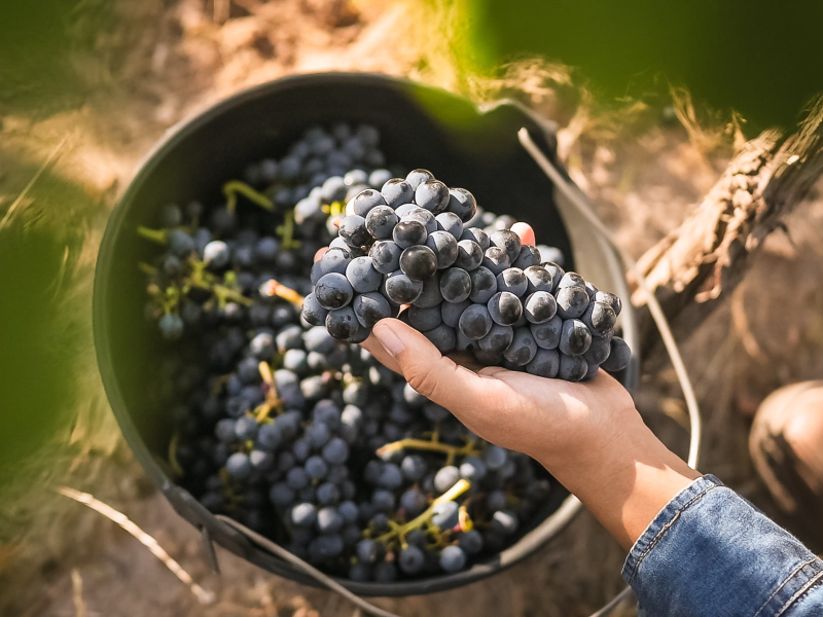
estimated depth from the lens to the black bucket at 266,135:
22.0 inches.
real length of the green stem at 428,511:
2.6 inches.
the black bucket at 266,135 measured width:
13.9 inches.
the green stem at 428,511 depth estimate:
19.1 inches.
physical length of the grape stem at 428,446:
2.5 inches.
